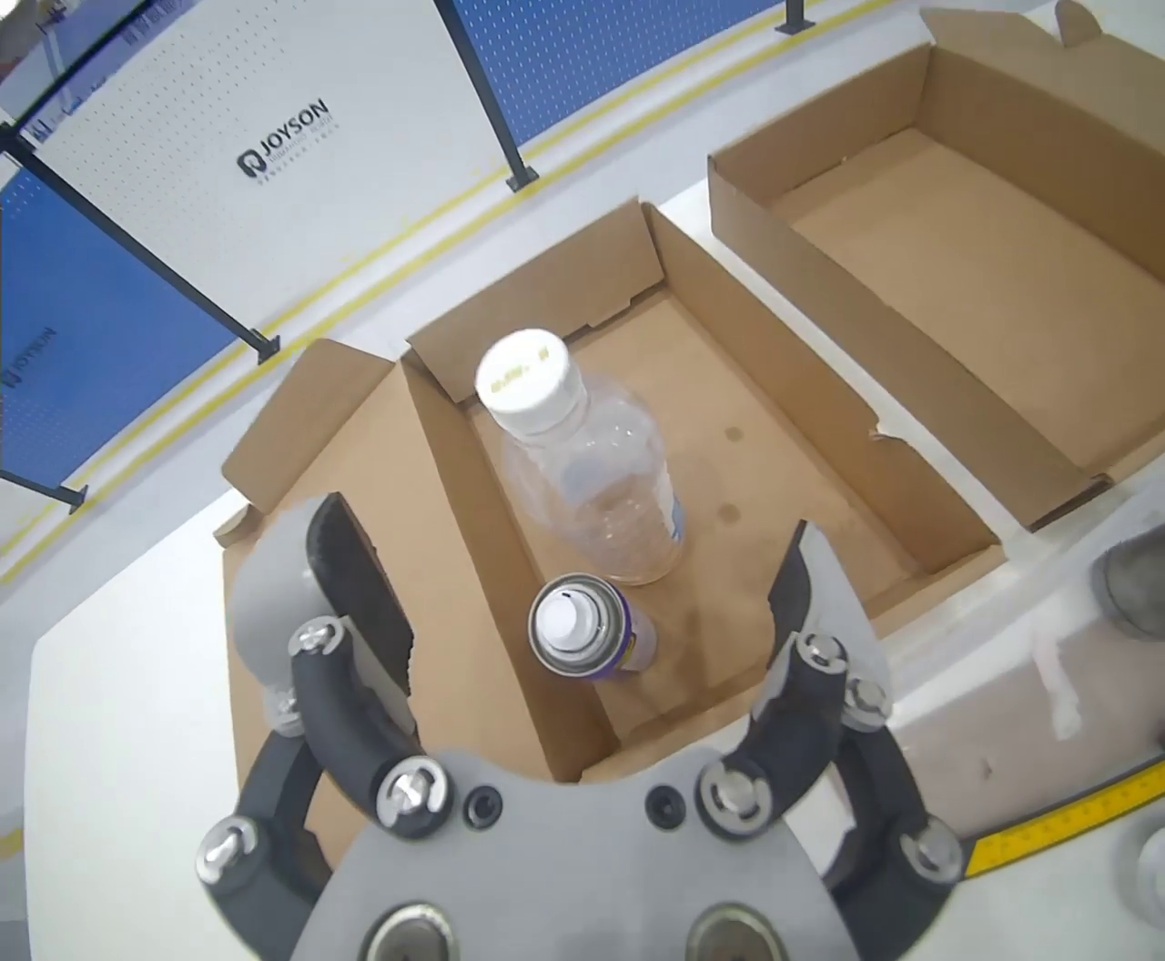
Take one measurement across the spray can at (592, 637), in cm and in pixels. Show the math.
Real span: about 4.2 cm
Opposite edges: (592, 575), (592, 679)
Span in pixels = 679 - 575 = 104 px
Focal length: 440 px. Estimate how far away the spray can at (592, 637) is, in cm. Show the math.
Depth = focal length * real span / span in pixels = 440 * 4.2 / 104 = 17.8 cm
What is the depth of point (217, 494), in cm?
181.0
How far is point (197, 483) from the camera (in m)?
1.888
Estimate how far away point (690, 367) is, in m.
0.323
